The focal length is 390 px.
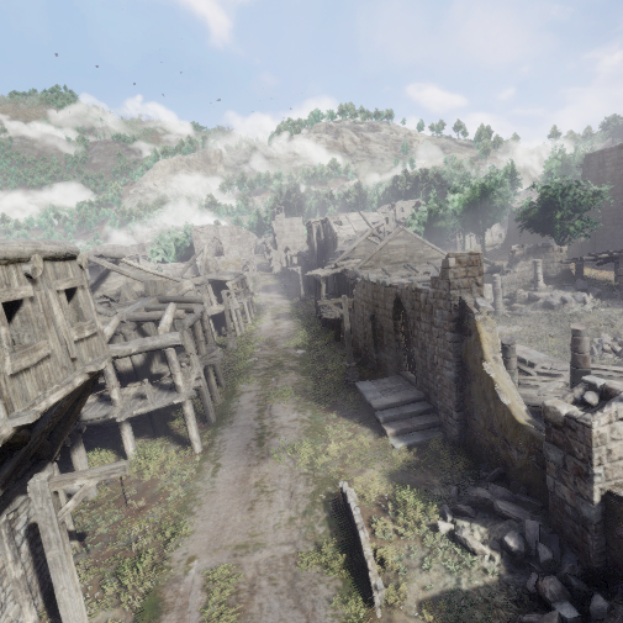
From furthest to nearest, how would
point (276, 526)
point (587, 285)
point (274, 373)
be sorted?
1. point (587, 285)
2. point (274, 373)
3. point (276, 526)

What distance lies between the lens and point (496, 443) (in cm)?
1189

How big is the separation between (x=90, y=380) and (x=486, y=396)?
1134 cm

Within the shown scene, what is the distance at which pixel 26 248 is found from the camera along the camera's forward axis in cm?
823

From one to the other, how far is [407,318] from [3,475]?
585 inches

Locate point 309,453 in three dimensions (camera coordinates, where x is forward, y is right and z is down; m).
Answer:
(14.76, -0.04, 5.25)

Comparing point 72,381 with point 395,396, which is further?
point 395,396

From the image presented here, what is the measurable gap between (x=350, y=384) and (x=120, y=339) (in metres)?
11.1

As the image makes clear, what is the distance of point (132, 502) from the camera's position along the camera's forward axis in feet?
44.2

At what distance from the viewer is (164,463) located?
1567 cm

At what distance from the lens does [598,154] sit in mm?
33342

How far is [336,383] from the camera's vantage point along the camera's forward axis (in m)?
21.3

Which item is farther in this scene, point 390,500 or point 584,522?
point 390,500

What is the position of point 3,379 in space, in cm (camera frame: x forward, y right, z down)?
(697, -516, 113)

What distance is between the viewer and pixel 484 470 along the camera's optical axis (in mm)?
12449

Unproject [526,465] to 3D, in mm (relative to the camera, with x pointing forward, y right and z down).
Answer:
(10582, 5913, 4225)

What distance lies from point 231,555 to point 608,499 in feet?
30.0

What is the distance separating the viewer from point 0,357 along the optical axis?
23.0 ft

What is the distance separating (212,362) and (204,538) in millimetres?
8788

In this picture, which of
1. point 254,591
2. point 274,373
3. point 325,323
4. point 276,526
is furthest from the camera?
point 325,323

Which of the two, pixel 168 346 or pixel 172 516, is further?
pixel 168 346

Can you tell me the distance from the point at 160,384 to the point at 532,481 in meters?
14.4

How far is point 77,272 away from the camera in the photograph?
10.5 meters
